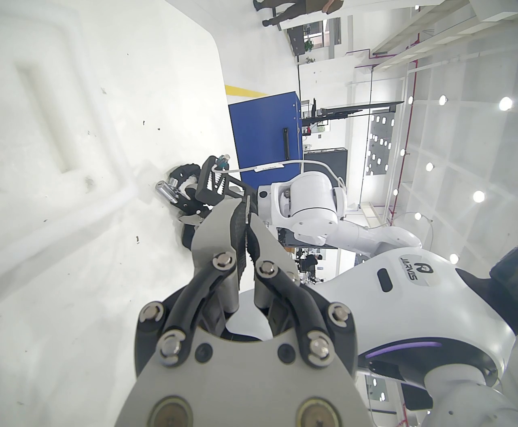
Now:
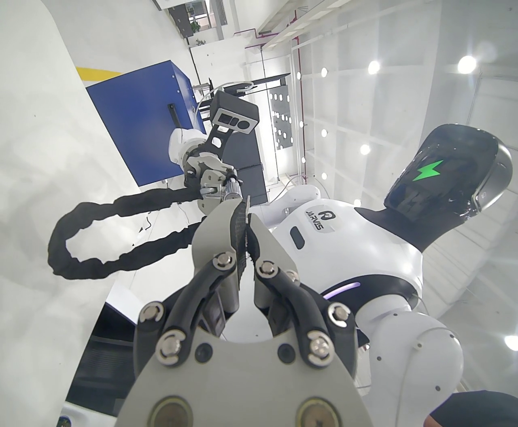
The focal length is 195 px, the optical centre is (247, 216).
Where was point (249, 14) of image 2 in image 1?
[366, 34]
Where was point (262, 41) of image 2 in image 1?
[375, 62]
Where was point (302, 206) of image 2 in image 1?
[397, 251]
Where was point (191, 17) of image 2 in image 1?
[305, 36]
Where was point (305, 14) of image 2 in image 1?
[430, 38]
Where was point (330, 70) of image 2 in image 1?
[451, 99]
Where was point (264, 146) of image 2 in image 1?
[351, 168]
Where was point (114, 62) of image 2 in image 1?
[235, 78]
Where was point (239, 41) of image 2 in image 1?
[350, 60]
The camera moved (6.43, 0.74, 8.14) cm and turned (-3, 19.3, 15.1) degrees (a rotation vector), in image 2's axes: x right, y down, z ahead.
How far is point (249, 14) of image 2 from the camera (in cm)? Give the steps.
Match in image 1: (366, 34)
Lens distortion: too large to triangulate
Estimated depth: about 521.2 cm
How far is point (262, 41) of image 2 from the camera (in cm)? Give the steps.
Match in image 1: (375, 62)
Lens distortion: too large to triangulate
Estimated depth: about 581.0 cm
